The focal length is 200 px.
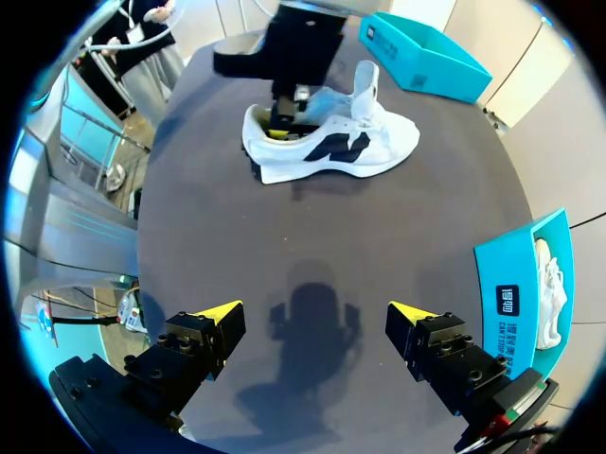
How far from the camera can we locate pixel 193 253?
0.283 metres

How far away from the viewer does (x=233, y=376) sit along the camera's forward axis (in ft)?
0.786

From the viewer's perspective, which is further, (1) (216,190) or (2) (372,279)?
(1) (216,190)

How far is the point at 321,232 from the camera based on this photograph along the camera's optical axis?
0.293m

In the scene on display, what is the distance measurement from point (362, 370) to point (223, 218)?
1.061ft

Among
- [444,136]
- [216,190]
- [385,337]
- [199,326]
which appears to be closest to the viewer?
[199,326]

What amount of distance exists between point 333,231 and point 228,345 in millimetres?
229

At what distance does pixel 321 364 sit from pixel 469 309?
0.278m

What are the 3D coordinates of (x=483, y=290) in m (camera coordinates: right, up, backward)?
(0.318, -0.110, -0.268)

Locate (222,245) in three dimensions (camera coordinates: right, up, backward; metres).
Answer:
(-0.147, -0.020, -0.287)

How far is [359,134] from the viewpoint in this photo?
0.242 meters

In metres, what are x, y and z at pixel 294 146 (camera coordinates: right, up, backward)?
(-0.027, 0.112, -0.239)

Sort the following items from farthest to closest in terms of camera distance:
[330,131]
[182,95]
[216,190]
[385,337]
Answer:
[182,95] → [216,190] → [385,337] → [330,131]

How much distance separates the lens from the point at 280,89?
152 millimetres

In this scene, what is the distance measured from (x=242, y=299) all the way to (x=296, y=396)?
182 millimetres

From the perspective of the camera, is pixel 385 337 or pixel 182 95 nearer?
pixel 385 337

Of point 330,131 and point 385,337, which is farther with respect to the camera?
point 385,337

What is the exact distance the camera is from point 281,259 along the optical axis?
284 mm

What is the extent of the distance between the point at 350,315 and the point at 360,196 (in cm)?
18.3

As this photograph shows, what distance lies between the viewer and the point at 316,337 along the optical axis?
0.260 metres

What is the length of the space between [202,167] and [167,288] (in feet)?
0.751

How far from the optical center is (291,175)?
30.2 cm

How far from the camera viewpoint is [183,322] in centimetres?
6.8
